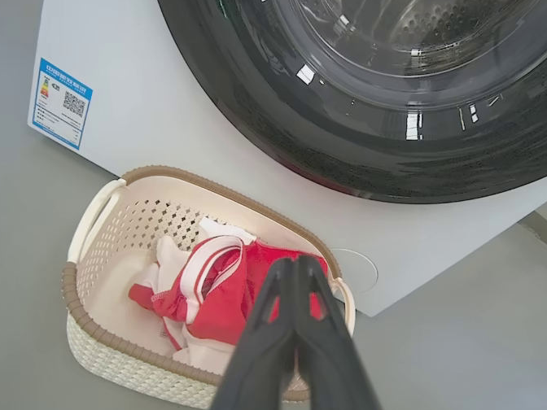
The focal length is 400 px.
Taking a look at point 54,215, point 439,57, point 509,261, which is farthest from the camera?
point 509,261

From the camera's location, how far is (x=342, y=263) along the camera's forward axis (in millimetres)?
566

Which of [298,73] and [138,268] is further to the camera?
[138,268]

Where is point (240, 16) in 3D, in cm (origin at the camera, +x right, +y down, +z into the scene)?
(-2.9, -16.8, 35.1)

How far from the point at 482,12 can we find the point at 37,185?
53.3 cm

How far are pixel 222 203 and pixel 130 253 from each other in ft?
0.427

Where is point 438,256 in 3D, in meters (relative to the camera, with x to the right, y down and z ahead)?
(0.220, 0.069, 0.516)

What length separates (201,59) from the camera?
37.7 cm

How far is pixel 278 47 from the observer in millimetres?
372

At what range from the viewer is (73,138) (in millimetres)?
531

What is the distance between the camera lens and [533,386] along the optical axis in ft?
2.466

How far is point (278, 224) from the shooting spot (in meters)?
0.501

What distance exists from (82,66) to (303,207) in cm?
30.2

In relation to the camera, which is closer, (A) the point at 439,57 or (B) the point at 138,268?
(A) the point at 439,57

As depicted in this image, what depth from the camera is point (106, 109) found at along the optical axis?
484 millimetres

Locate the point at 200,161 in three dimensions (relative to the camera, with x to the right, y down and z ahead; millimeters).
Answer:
(-89, -54, 502)

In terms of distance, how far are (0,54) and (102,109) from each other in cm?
25.2

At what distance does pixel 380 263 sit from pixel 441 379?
26.5cm

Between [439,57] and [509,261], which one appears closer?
[439,57]

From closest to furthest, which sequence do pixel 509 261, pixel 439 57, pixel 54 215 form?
pixel 439 57 < pixel 54 215 < pixel 509 261

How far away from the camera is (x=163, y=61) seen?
42.2cm

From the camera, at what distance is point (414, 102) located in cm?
39.5

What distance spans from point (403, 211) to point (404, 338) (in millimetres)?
286
